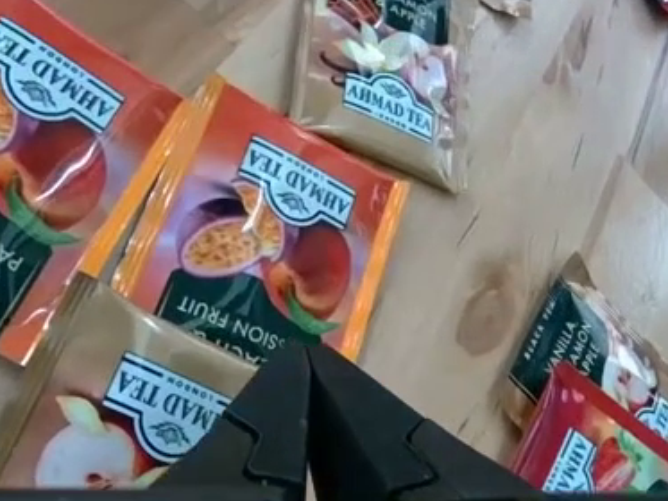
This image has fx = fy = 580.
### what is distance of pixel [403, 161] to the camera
17.9cm

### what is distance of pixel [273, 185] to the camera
14.9cm

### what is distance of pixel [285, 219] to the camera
14.8cm

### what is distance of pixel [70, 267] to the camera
11.9cm

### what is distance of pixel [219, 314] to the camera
13.4cm

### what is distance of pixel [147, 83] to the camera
14.0cm

